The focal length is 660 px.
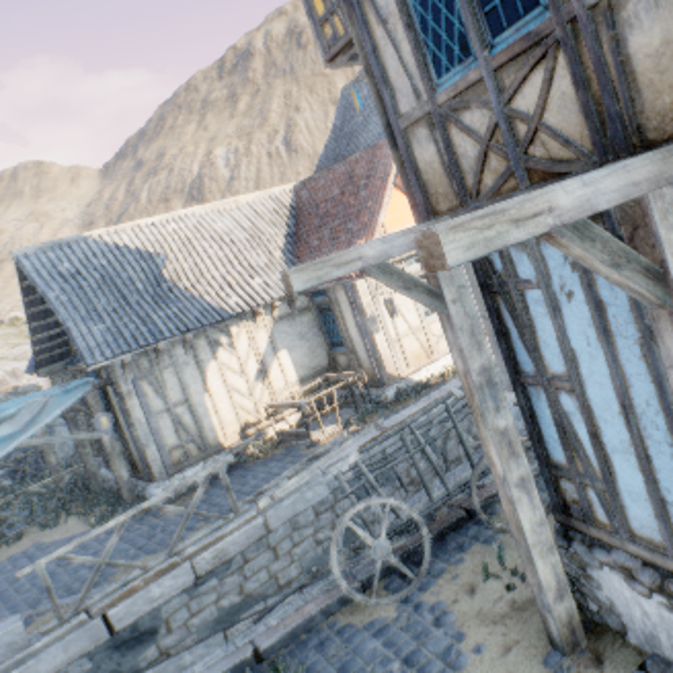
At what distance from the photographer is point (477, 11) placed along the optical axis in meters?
4.22

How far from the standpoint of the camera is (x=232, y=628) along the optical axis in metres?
12.4

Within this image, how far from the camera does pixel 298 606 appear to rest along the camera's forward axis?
29.4 feet

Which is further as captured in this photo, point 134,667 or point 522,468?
point 134,667

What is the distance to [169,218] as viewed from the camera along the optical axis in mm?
18848

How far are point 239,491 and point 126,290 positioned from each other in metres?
5.74

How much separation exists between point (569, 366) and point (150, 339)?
1236 cm

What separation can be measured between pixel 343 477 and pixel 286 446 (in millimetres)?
8603

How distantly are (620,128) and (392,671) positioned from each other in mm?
5814

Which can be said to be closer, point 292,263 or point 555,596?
point 555,596

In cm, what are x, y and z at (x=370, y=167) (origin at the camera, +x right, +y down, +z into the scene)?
(92, -447, 1697)

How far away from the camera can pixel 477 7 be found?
421 cm

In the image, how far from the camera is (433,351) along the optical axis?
1769 cm

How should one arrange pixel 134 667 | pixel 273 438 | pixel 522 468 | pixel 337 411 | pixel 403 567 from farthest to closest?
pixel 273 438
pixel 337 411
pixel 134 667
pixel 403 567
pixel 522 468

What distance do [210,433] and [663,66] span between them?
15.2 meters

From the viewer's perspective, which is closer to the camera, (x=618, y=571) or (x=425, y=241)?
(x=425, y=241)

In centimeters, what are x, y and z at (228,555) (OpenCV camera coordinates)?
(-171, 367, 1242)

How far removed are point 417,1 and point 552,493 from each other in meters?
4.54

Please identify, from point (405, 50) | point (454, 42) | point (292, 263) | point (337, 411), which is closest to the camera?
point (454, 42)

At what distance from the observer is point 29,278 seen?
1671 centimetres

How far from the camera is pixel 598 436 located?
16.9 ft

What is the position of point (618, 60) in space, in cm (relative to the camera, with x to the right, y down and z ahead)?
(153, -151, 323)

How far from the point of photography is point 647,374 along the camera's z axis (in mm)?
4323
